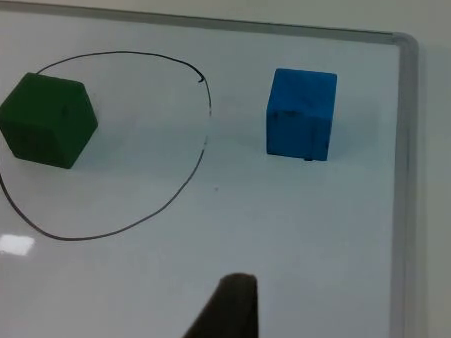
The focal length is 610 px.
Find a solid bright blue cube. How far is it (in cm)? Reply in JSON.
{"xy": [303, 114], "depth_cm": 45.2}
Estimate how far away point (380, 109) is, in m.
0.53
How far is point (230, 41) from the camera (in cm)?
58.8
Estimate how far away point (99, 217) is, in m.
0.46
